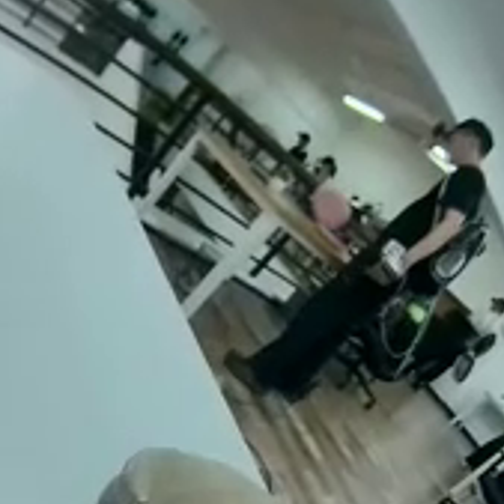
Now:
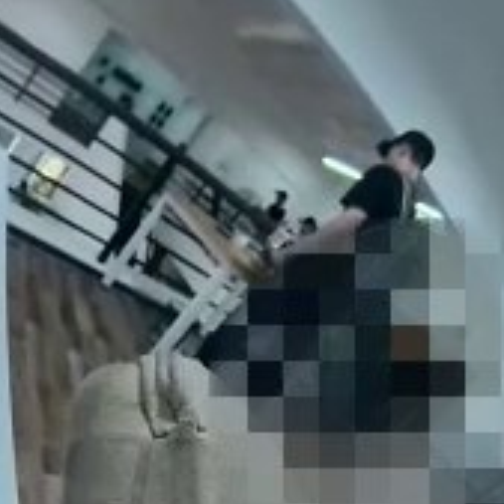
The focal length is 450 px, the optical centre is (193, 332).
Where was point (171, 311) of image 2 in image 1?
[204, 259]
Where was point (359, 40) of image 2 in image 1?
out of view
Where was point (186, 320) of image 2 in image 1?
[223, 273]
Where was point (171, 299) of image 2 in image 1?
[201, 244]
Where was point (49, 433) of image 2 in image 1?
hidden
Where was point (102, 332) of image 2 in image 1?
hidden
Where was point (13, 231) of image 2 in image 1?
hidden
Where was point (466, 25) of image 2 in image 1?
out of view
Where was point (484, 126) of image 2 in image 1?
out of view
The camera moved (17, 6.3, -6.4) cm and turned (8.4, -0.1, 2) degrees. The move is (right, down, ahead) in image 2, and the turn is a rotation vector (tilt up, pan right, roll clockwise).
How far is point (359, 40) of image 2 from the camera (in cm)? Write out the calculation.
Same point in image 1: out of view, so can't triangulate
Depth ~ 261.0 cm
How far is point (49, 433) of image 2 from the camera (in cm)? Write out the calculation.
Same point in image 1: hidden, so can't triangulate
Depth ~ 143.1 cm
